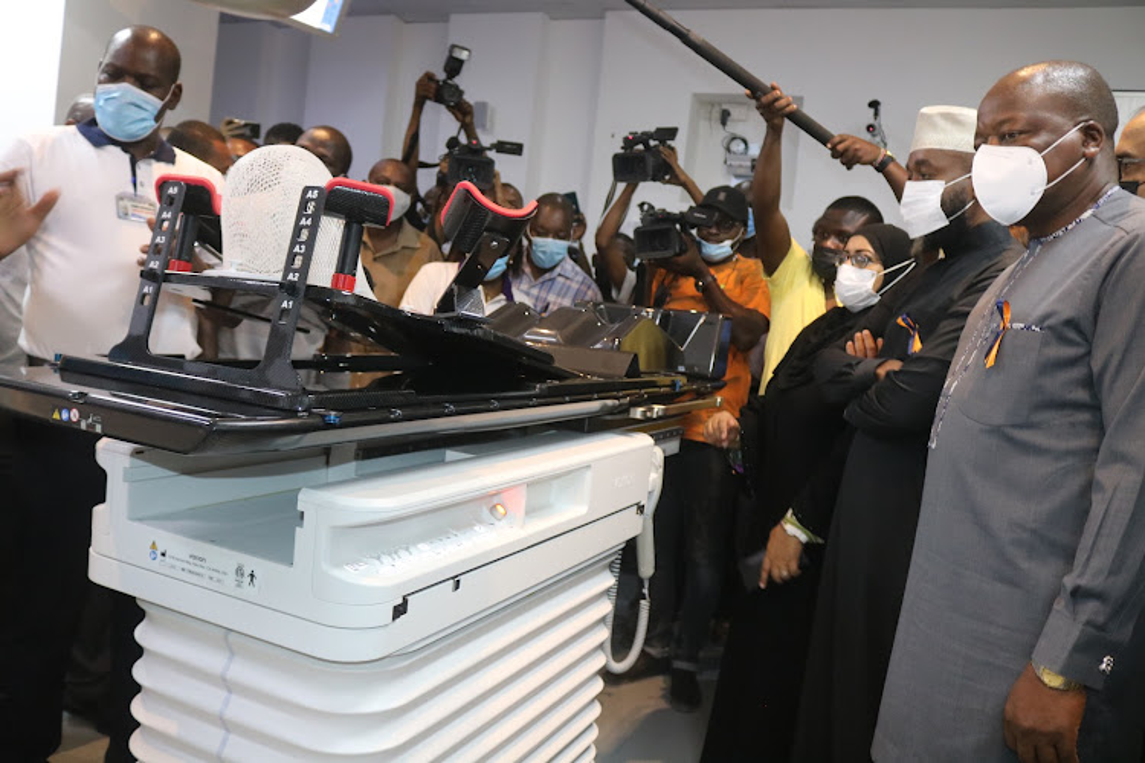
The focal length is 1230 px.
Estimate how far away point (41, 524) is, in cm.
238.1
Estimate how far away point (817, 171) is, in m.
5.56
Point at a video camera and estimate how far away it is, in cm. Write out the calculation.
Position in the image: (477, 160)
Edges: (449, 168), (524, 148)
Apparent size = sqrt((524 - 449)^2 + (168 - 148)^2) = 78 px
Actual size: about 23.4 cm
Depth = focal length * actual size / apparent size = 1230 * 23.4 / 78 = 369.0 cm
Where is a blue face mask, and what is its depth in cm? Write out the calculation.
Position in the image: (125, 112)
Edges: (95, 98), (158, 125)
Apparent size = sqrt((158 - 95)^2 + (125 - 98)^2) = 69 px
Actual size: about 13.6 cm
Depth = focal length * actual size / apparent size = 1230 * 13.6 / 69 = 242.4 cm
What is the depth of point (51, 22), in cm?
385.9
